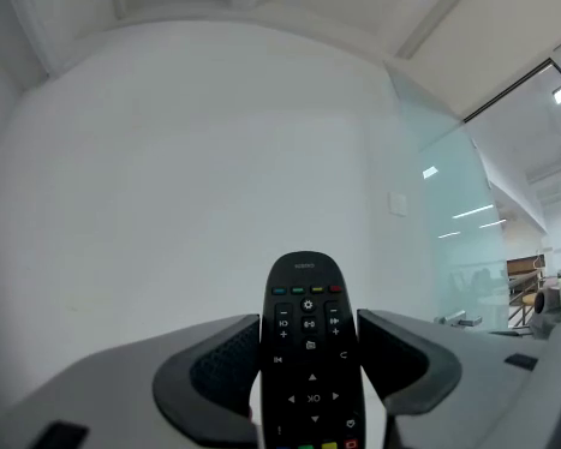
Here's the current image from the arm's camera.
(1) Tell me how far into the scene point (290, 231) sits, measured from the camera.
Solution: ~49.1 centimetres
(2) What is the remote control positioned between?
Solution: The two dark gripper fingers.
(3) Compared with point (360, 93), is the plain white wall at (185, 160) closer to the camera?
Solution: yes
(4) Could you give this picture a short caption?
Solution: Gripper holding a black remote control
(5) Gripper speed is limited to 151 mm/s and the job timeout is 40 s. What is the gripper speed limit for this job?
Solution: The gripper speed limit is 151 mm/s.
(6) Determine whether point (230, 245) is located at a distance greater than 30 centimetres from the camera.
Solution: yes
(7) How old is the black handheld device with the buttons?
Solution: Can't tell from the photo.
